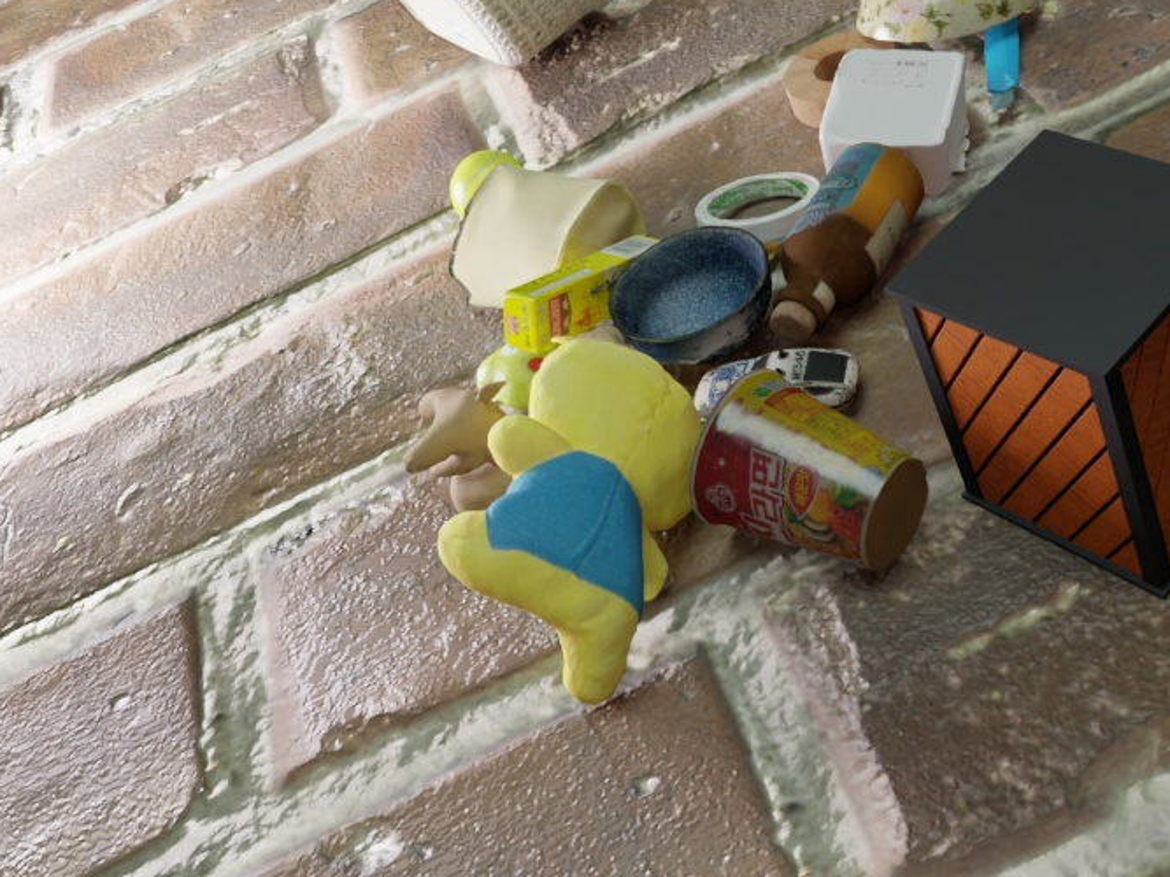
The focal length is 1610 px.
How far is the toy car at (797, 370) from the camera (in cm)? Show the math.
Endpoints: (697, 385), (859, 377)
True size ≈ 10.4 cm
Size in the image = √((859 - 697)² + (385 - 377)²) = 162 px
Depth = focal length · true size / size in the image = 1610 · 10.4 / 162 = 103.4 cm
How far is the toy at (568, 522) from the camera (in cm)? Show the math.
Endpoints: (580, 337), (596, 706)
True size ≈ 21.9 cm
Size in the image = √((596 - 580)² + (706 - 337)²) = 369 px
Depth = focal length · true size / size in the image = 1610 · 21.9 / 369 = 95.6 cm
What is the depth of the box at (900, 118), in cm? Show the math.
Endpoints: (819, 126), (968, 126)
True size ≈ 11.1 cm
Size in the image = 968 - 819 = 149 px
Depth = focal length · true size / size in the image = 1610 · 11.1 / 149 = 119.9 cm
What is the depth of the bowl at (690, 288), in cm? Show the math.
Endpoints: (610, 296), (771, 296)
True size ≈ 11.0 cm
Size in the image = 771 - 610 = 161 px
Depth = focal length · true size / size in the image = 1610 · 11.0 / 161 = 110.0 cm
